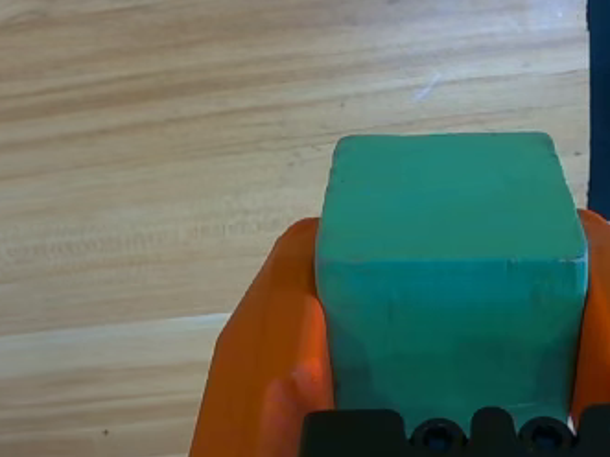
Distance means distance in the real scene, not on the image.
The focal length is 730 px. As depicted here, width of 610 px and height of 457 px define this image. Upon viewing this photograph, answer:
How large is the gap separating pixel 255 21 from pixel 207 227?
0.301 ft

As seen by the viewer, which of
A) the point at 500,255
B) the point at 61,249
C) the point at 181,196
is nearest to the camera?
the point at 500,255

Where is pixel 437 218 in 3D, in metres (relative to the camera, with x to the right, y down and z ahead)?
(0.021, -0.002, 0.112)

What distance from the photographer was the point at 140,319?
339mm

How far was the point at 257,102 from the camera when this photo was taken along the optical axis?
0.888 ft

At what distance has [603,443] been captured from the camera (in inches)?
2.81

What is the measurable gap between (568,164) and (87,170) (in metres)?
0.188

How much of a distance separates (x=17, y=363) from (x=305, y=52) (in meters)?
0.213

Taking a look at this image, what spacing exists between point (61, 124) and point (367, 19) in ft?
0.403

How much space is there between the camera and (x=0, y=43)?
0.881ft

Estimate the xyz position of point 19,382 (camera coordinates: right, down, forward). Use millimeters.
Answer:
(-136, 74, 370)

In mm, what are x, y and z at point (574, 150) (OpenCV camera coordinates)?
(103, -30, 268)

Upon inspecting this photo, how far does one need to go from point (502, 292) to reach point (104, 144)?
0.215 meters

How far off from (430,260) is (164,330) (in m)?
0.254

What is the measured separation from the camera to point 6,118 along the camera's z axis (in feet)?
0.939

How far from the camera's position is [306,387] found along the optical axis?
10.1cm

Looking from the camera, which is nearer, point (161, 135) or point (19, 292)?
point (161, 135)

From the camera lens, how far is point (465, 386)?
0.385 feet

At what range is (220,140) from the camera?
0.282 meters

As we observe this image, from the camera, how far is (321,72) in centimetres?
26.1

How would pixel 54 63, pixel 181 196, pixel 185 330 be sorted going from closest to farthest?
pixel 54 63, pixel 181 196, pixel 185 330

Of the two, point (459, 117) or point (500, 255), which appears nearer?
point (500, 255)

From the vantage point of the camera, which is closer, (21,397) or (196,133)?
(196,133)
